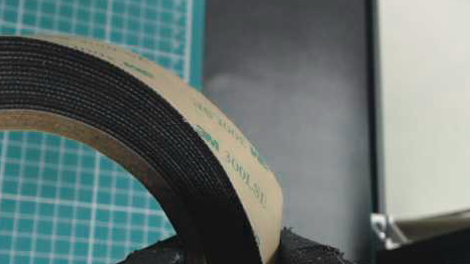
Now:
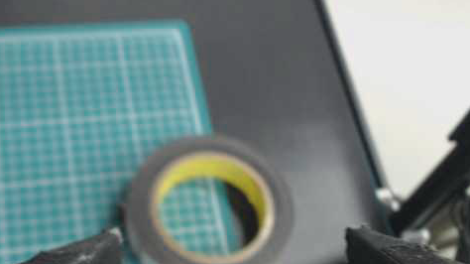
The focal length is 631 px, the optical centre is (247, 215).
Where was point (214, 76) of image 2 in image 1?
[217, 20]
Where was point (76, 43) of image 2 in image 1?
out of view
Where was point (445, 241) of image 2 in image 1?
out of view
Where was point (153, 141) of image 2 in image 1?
hidden
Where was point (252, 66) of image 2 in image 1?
[266, 19]
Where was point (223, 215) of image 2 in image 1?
hidden
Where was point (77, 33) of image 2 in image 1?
out of view
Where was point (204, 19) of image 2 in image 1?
out of view
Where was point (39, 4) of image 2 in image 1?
out of view
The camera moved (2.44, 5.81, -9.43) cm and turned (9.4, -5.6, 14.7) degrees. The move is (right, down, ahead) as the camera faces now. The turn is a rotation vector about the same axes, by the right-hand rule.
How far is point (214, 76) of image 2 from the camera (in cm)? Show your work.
Same point in image 1: (217, 20)
Lens distortion: small
Corrected for the turn = (217, 20) rotated by (-9.4, 5.6, -14.7) degrees = (244, 134)
Parallax in y = 134 − 76 = 58 px
Pixels from centre = 134 − 215 = -81 px
Depth = (focal length × move down − pixels from centre × move ahead) / parallax = (631 × 5.81 − (-81) × (-9.43)) / 58 = (3666.11 − 763.83) / 58 = 2902.28 / 58 = 50.0 cm
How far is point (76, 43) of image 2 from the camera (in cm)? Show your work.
Same point in image 1: out of view, so can't triangulate
Depth ≈ 49.6 cm
